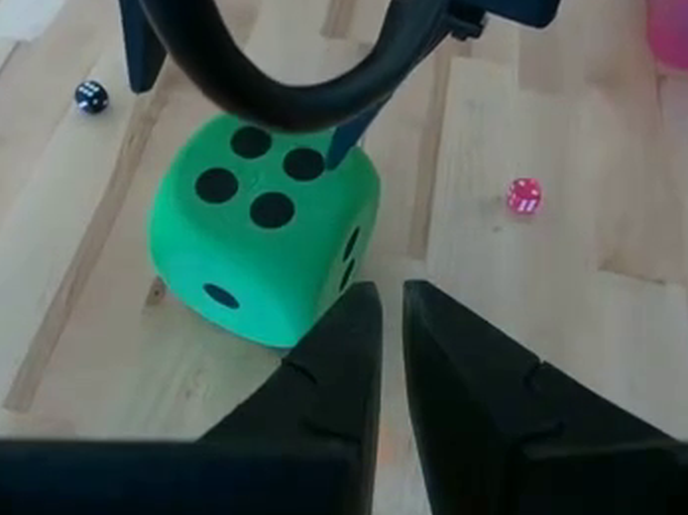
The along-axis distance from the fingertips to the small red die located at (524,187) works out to 231 millimetres.
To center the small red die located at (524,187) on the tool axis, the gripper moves 91 millimetres right and 60 millimetres down.
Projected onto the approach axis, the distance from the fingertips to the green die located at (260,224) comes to 130 millimetres.
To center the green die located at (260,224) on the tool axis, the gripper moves 39 millimetres left and 40 millimetres down.
